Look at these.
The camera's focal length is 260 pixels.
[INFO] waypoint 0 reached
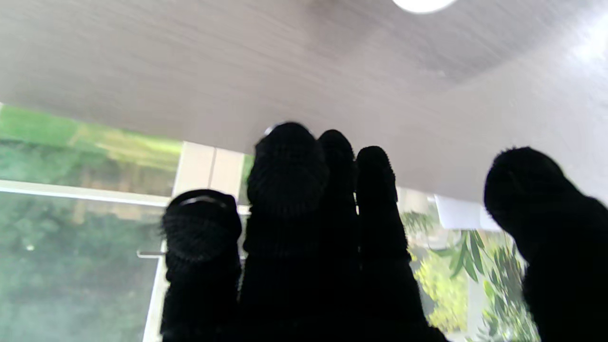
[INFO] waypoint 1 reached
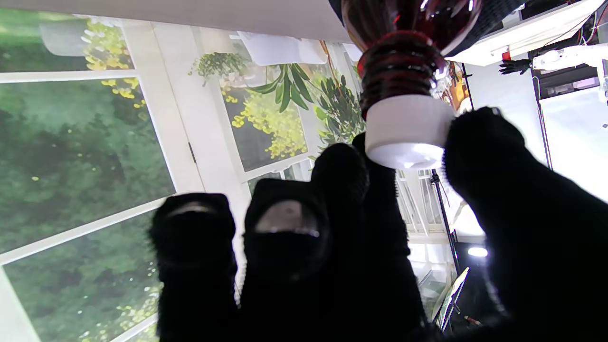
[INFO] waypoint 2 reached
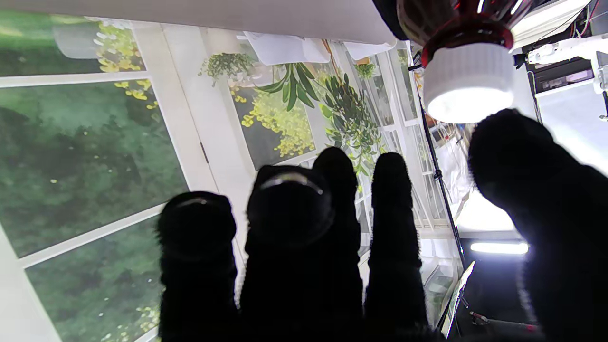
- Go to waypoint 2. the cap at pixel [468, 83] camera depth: 4.0 inches
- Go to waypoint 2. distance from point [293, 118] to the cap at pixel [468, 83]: 21.9 inches
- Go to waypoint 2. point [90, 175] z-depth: 13.7 inches
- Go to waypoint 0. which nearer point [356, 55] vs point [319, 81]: point [356, 55]
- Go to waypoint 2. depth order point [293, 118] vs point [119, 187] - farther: point [293, 118]
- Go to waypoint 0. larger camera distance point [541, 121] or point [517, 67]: point [541, 121]
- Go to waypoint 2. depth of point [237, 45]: 20.9 inches
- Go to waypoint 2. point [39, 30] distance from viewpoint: 12.8 inches
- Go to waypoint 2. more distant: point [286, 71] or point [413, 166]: point [413, 166]
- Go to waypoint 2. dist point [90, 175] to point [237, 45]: 13.9 inches
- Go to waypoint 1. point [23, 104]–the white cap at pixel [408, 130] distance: 18.2 inches
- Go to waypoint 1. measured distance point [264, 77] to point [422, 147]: 22.3 inches
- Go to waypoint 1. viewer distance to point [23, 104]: 12.5 inches
